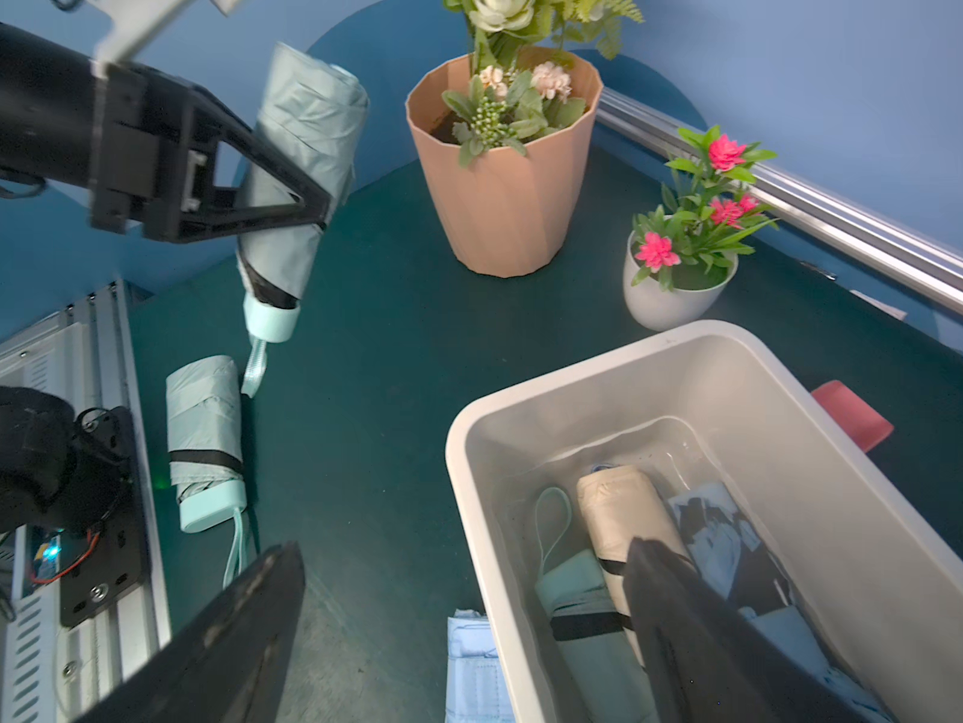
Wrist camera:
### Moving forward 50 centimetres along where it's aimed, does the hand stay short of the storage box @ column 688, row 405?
nope

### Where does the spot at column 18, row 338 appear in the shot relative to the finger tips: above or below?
above

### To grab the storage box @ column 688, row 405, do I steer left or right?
right

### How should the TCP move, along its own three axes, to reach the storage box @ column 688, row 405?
right: 18.2 centimetres / down: 10.0 centimetres / forward: 21.4 centimetres

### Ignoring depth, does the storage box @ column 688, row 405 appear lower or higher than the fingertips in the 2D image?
higher

